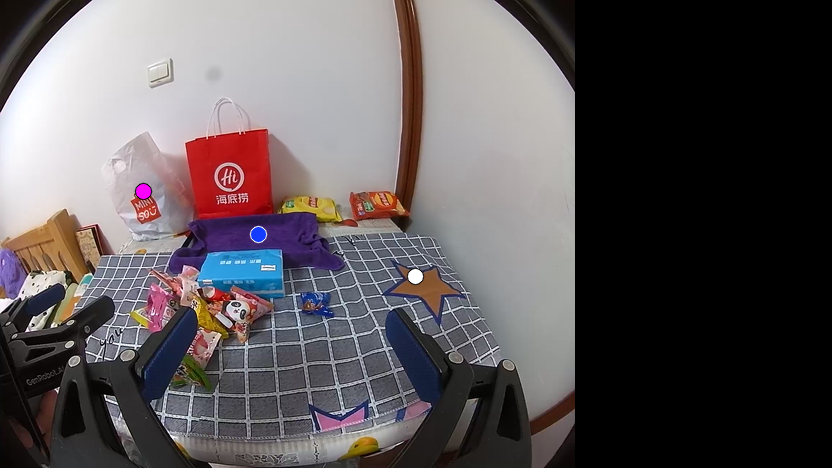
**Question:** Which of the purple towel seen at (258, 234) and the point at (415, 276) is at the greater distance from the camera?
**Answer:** purple towel seen at (258, 234)

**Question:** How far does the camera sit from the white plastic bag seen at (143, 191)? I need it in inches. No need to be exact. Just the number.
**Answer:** 20

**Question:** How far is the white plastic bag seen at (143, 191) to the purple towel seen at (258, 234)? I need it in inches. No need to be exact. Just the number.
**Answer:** 14

